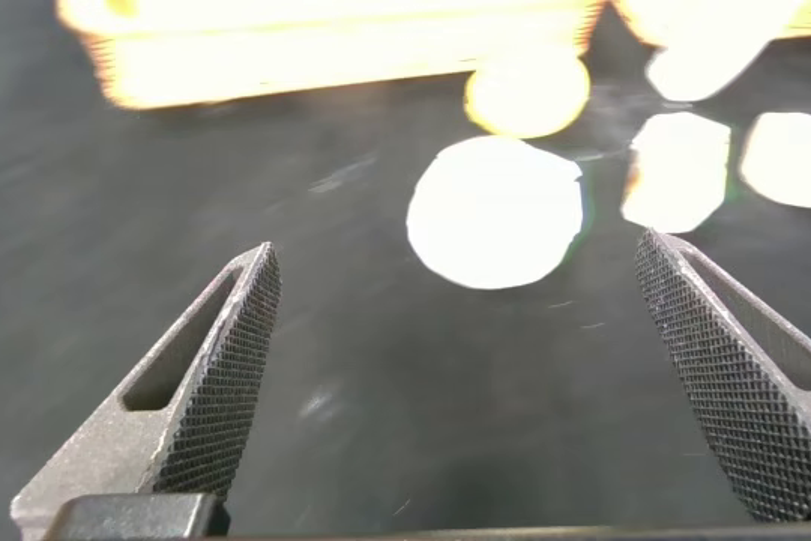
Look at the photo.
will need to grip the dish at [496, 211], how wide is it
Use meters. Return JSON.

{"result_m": 0.119}

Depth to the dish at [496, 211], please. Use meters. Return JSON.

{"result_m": 0.340}

